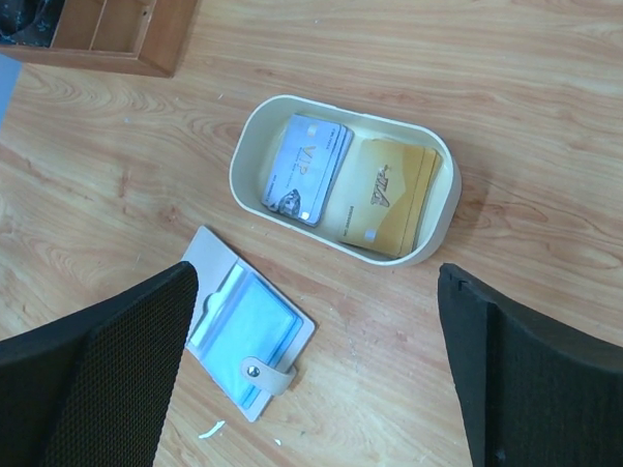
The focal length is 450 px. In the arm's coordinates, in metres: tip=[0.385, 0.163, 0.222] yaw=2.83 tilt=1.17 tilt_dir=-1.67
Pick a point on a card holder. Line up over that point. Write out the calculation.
Card holder: pixel (251, 331)
Going straight down, the gripper lands at: (447, 304)
Offset right in the image ~ -0.170 m
Offset up in the image ~ -0.019 m
Image right, in the arm's axes = (cos(yaw), sin(yaw)) = (cos(2.83), sin(2.83)) = (-0.952, 0.307)
Image up, in the arm's axes = (-sin(yaw), cos(yaw)) = (-0.307, -0.952)
Move = offset right * image right + offset up * image up = -0.170 * (-0.952, 0.307) + (-0.019) * (-0.307, -0.952) = (0.168, -0.034) m
New position = tip + move = (0.385, 0.163) + (0.168, -0.034) = (0.553, 0.129) m
Length of the move = sqrt(0.168**2 + (-0.034)**2) = 0.171 m
Lined up to begin with (within 0.02 m)? 0.171 >= 0.02, so no
